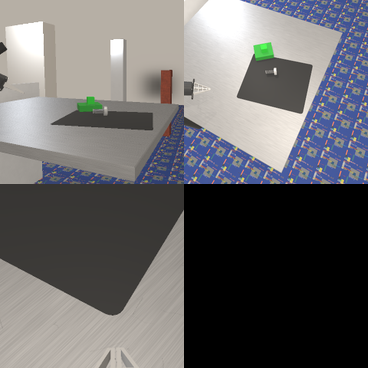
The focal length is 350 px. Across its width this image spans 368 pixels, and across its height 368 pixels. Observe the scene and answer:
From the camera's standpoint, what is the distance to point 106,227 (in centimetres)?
35.3

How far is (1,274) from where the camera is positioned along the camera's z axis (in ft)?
1.007

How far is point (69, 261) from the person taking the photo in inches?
12.70

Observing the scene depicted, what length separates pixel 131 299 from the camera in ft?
0.994

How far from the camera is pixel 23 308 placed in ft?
0.948

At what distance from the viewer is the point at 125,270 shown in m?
0.321

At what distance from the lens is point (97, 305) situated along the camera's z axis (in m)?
0.296

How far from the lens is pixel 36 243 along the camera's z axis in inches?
13.05

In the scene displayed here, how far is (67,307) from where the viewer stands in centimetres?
29.3
